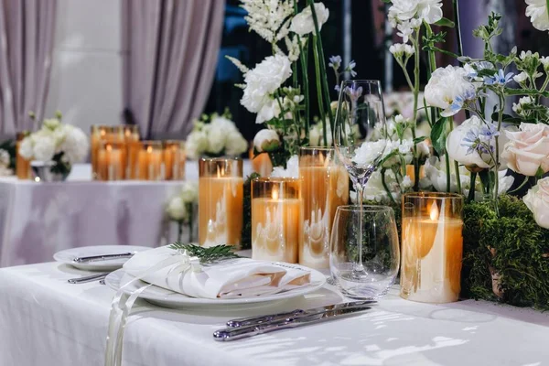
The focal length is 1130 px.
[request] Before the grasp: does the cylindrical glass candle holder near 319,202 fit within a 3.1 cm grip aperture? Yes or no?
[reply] No
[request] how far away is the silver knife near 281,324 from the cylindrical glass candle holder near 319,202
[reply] ~36 cm
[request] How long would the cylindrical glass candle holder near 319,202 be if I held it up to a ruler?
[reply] ~17 cm
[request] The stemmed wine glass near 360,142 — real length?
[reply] ~26 cm
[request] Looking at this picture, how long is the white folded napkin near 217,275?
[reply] ~23 cm
